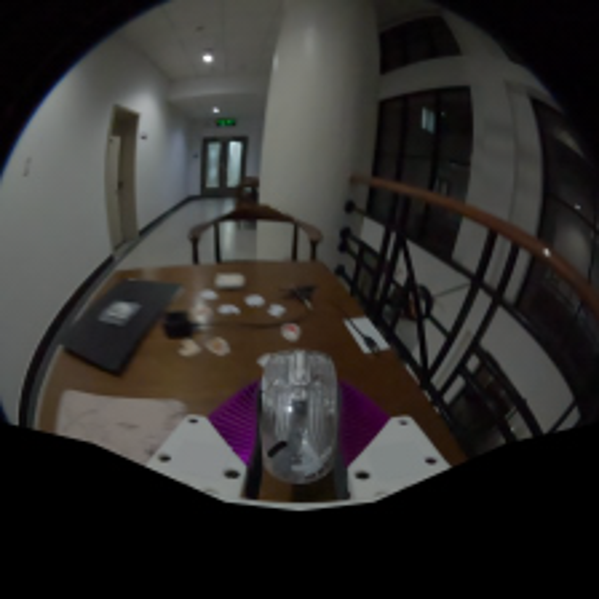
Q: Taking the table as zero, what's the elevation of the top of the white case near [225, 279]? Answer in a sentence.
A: Its top is 1.7 cm up.
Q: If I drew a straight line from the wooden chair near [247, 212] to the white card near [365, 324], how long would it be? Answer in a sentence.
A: I'd say 107.6 cm.
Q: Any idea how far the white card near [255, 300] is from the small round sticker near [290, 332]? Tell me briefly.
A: Estimated: 13.2 cm.
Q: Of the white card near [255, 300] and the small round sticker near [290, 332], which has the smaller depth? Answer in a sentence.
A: I'd say the small round sticker.
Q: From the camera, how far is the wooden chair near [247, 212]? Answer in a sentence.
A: I'd say 129.1 cm.
